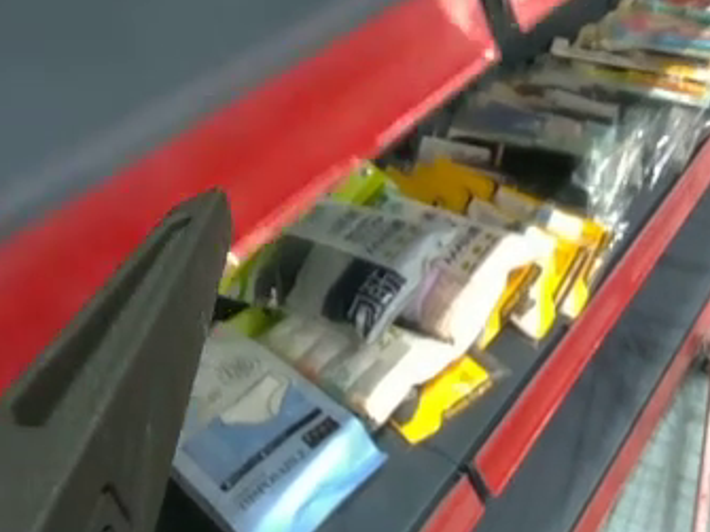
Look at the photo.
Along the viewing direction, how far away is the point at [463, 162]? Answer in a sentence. The point at [463, 162] lies at roughly 772 mm from the camera.
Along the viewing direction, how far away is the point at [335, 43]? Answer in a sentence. The point at [335, 43] lies at roughly 224 mm from the camera.
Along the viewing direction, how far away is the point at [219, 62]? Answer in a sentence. The point at [219, 62] lies at roughly 208 mm from the camera.
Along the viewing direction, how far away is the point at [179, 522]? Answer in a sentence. The point at [179, 522] lies at roughly 557 mm from the camera.
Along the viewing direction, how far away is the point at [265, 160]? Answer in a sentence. The point at [265, 160] lies at roughly 213 mm from the camera.
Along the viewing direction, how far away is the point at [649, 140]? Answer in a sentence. The point at [649, 140] lies at roughly 773 mm from the camera.
